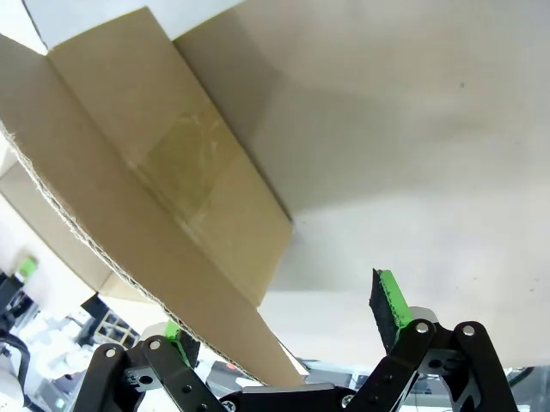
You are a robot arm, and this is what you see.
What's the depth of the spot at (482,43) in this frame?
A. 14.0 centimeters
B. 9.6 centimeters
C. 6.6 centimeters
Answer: A
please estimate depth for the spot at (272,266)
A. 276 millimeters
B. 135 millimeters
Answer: A
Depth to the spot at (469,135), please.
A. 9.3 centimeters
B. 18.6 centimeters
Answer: B
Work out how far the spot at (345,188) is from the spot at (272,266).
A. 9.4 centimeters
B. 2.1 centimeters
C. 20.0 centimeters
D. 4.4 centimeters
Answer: A
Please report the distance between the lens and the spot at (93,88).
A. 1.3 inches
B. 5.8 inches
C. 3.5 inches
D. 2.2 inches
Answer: B
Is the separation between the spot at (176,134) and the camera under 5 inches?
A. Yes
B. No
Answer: B
